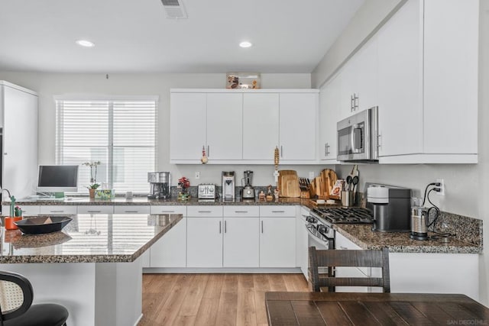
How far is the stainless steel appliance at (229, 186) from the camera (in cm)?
440.6
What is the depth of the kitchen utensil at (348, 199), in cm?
357.4
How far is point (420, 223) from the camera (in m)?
1.966
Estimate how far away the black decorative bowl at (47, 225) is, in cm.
207.0
